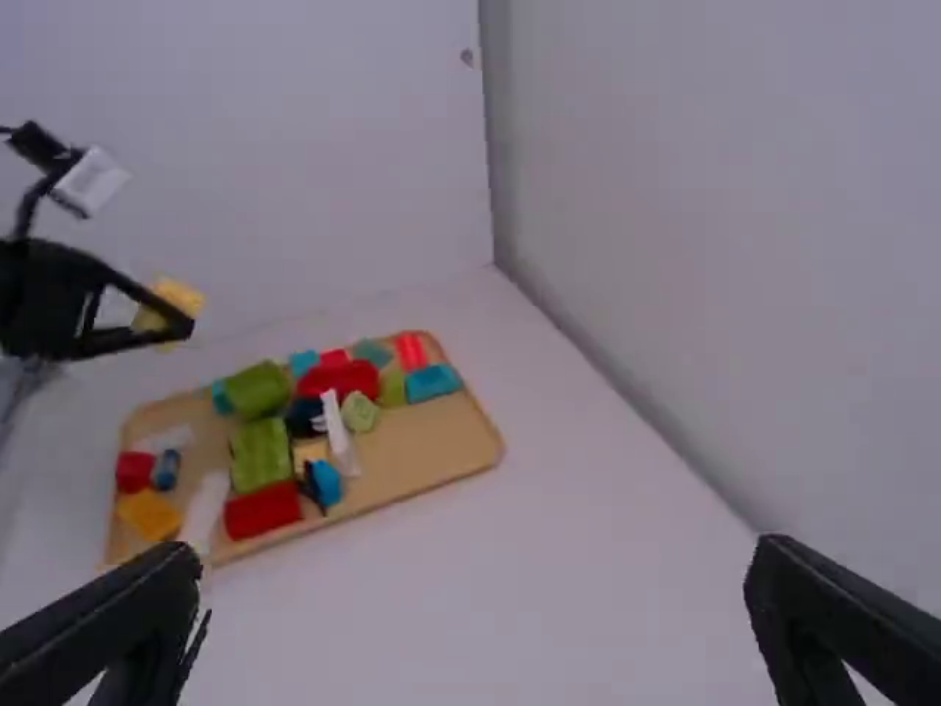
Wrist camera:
Prompt: If you numbered the long red block at pixel (262,511) and the small blue block at pixel (435,381) from left to right, which would get number 1: the small blue block at pixel (435,381) or the long red block at pixel (262,511)?
Response: the long red block

Prompt: If the small blue block at pixel (435,381) is towed to the right on screen, is it being pulled toward the long red block at pixel (262,511)?
Response: no

